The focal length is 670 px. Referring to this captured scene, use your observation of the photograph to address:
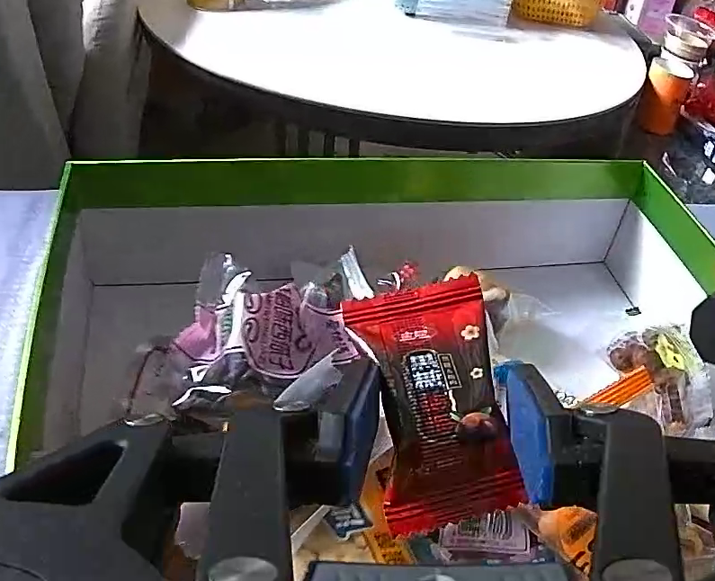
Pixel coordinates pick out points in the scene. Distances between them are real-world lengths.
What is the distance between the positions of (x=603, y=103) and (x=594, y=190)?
501mm

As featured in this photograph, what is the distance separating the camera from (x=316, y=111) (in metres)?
0.66

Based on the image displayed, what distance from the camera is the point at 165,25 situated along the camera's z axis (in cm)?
77.2

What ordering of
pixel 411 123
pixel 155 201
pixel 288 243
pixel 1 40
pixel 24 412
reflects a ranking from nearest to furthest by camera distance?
1. pixel 24 412
2. pixel 155 201
3. pixel 288 243
4. pixel 1 40
5. pixel 411 123

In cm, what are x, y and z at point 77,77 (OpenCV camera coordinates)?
(-29.4, -21.0, 63.2)

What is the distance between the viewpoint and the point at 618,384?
222 millimetres

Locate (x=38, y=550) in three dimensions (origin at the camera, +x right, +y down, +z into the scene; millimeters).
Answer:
(-35, 29, 64)

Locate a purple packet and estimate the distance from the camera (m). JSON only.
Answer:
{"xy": [277, 344], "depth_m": 0.232}

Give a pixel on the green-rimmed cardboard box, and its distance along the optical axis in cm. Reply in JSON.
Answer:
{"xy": [349, 170], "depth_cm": 28.3}

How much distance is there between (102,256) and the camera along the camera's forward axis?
28.8 centimetres

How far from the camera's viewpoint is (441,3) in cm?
83.7

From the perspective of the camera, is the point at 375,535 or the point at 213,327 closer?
the point at 375,535

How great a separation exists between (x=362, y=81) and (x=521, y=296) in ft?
1.48

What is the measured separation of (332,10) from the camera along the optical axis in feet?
2.79

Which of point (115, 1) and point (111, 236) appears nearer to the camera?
point (111, 236)

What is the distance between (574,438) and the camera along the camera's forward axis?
102 millimetres

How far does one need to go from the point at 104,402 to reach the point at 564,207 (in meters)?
0.23

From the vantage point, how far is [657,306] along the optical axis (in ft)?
1.01

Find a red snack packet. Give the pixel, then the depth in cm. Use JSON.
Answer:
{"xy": [443, 411], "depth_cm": 14.3}

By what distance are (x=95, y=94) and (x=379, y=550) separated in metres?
0.66
